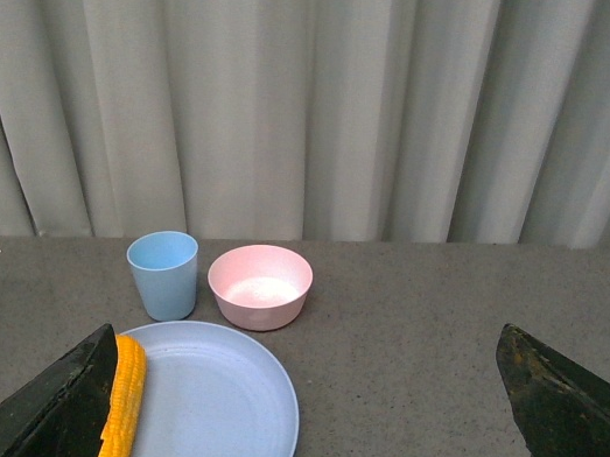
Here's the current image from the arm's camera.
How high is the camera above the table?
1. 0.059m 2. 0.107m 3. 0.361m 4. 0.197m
3. 0.361m
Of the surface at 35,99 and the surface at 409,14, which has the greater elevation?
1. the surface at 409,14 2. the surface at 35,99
1. the surface at 409,14
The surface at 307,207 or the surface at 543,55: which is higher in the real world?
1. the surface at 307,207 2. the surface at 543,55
2. the surface at 543,55
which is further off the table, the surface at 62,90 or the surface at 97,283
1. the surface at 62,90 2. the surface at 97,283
1. the surface at 62,90
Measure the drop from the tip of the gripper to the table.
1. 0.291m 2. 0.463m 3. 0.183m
1. 0.291m
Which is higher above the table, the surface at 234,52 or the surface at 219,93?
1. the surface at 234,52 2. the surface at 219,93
1. the surface at 234,52
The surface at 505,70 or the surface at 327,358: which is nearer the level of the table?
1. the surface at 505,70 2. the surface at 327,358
2. the surface at 327,358
